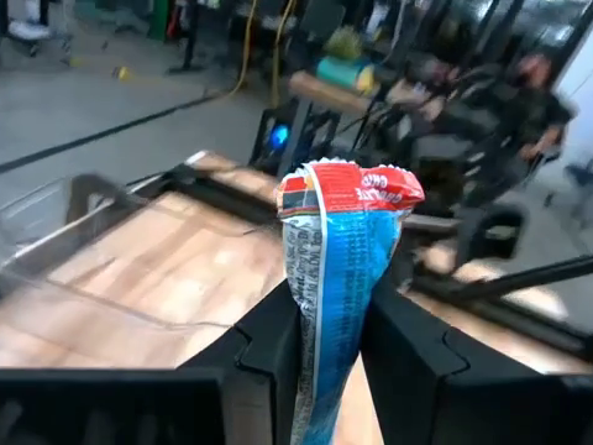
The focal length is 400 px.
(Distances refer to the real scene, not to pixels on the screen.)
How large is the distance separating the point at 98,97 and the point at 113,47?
6.018ft

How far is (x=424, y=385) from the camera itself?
2.46 inches

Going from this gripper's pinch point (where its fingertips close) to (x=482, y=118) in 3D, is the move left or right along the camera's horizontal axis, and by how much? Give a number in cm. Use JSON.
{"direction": "right", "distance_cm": 19.7}

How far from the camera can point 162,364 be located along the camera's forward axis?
0.398 meters

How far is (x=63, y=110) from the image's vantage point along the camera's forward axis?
117.07 inches

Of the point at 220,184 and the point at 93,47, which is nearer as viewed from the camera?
the point at 220,184

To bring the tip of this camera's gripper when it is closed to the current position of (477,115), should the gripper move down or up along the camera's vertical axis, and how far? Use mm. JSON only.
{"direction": "up", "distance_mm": 139}

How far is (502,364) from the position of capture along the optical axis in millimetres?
61

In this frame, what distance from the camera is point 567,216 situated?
430.8 cm

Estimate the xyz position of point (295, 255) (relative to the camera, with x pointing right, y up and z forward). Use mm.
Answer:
(0, -7, 85)

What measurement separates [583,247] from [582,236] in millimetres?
323

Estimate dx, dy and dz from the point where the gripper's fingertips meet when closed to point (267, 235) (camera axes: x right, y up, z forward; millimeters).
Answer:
(-58, -1, 550)

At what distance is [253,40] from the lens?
16.186 feet

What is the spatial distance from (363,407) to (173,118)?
348.3 cm

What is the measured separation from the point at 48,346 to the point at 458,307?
0.552 meters

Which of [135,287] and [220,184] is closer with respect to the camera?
[135,287]

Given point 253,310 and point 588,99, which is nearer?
point 253,310

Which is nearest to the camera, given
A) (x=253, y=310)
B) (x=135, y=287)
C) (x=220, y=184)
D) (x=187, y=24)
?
(x=253, y=310)

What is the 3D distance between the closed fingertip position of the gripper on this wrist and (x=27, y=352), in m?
0.378

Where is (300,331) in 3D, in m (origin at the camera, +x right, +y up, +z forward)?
(0.001, -0.023, 0.085)

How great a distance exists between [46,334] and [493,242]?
466mm

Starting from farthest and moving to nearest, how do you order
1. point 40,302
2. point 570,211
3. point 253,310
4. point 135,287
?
point 570,211, point 135,287, point 40,302, point 253,310

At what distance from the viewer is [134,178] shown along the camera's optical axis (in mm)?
2482

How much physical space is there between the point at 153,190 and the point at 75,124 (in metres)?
2.671

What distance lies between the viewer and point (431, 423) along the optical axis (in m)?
0.060

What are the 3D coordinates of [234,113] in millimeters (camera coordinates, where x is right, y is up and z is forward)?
(-639, 1118, 4100)

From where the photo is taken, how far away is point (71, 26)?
4.659 m
